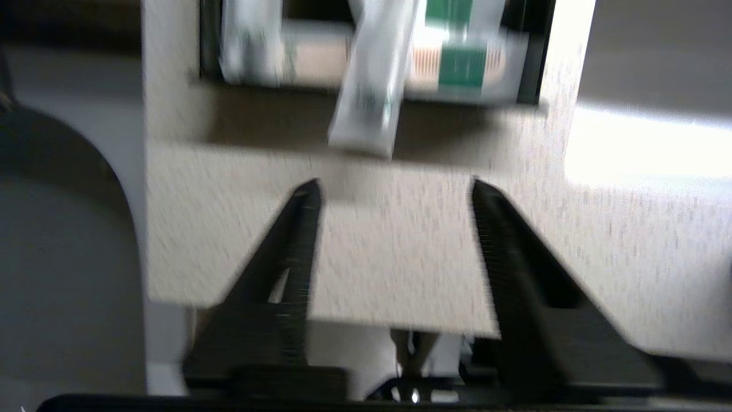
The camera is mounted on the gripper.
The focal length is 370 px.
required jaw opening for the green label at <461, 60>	29 mm
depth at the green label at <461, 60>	236 mm
